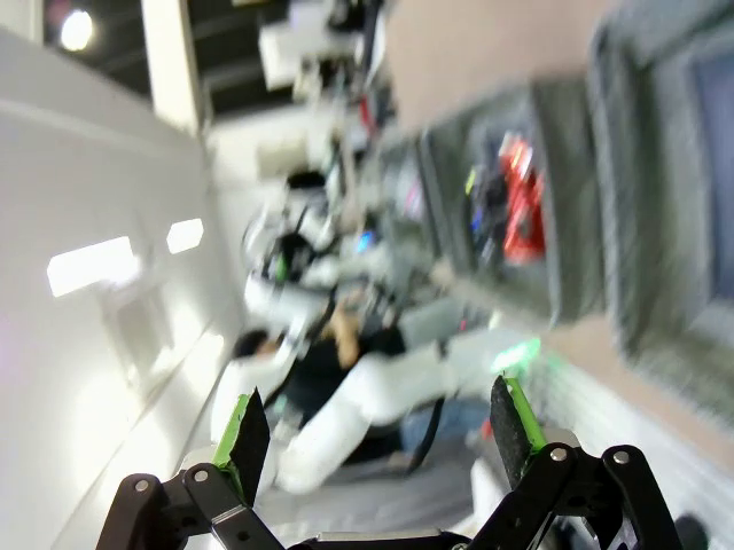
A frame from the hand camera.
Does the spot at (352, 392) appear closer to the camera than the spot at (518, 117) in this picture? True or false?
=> False.
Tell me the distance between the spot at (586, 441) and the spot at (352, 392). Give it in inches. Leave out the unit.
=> 19.3
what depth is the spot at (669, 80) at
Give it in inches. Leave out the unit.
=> 8.0
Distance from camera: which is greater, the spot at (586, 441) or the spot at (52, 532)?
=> spot at (52, 532)
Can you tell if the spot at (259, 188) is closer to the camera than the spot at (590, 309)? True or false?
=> False.
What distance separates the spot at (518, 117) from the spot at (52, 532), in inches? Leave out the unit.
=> 94.6
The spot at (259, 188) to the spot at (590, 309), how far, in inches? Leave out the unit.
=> 251.4
